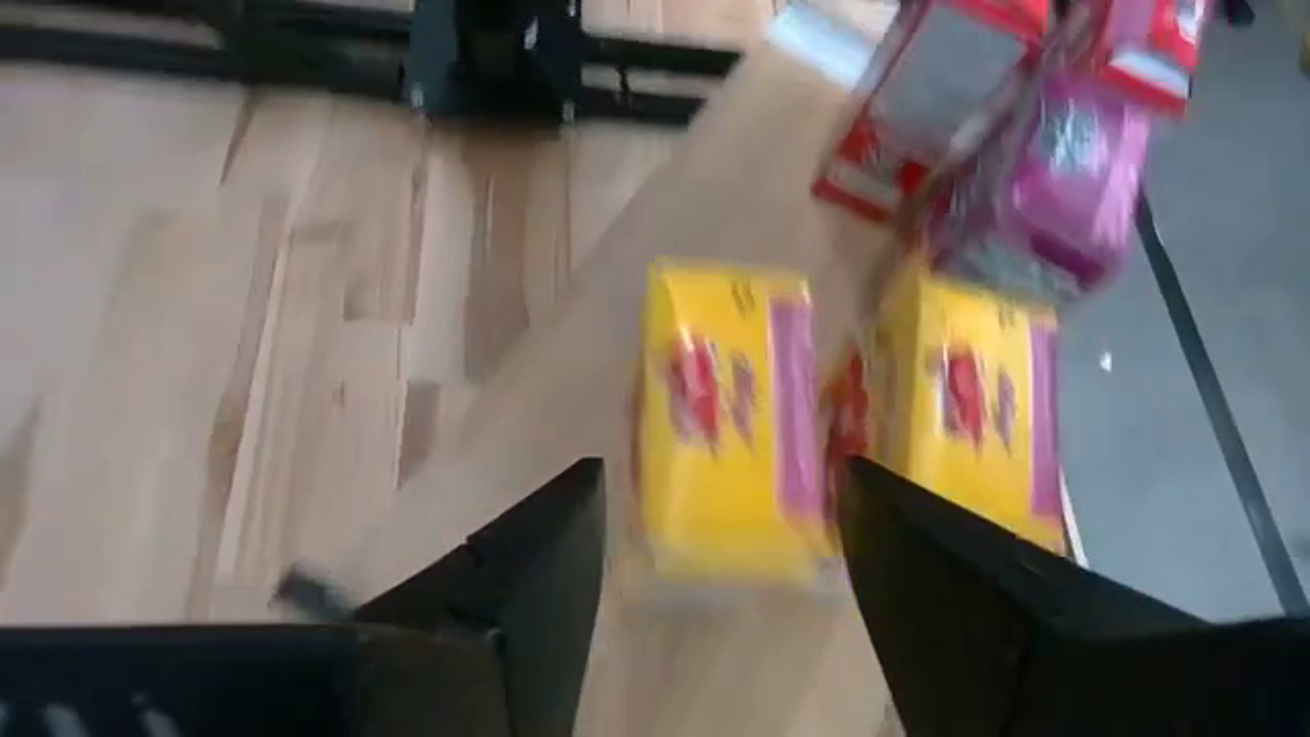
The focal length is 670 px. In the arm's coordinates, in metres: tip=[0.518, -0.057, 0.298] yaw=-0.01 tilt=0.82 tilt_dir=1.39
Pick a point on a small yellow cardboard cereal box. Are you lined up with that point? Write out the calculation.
Small yellow cardboard cereal box: pixel (721, 418)
Where the gripper would land, going straight down: (705, 509)
Offset right in the picture ≈ 0.003 m
Offset up in the picture ≈ 0.018 m
Picture right, in the arm's axes = (cos(yaw), sin(yaw)) = (cos(-0.01), sin(-0.01)) = (1.000, -0.010)
Picture up, in the arm's axes = (-sin(yaw), cos(yaw)) = (0.010, 1.000)
Move = offset right · picture right + offset up · picture up = 0.003 · (1.000, -0.010) + 0.018 · (0.010, 1.000) = (0.003, 0.018) m
Goal = tip + move = (0.518, -0.057) + (0.003, 0.018) = (0.521, -0.039) m
Length of the move = √(0.003² + 0.018²) = 0.018 m
Lined up (within 0.02 m)? 0.018 < 0.02, so yes
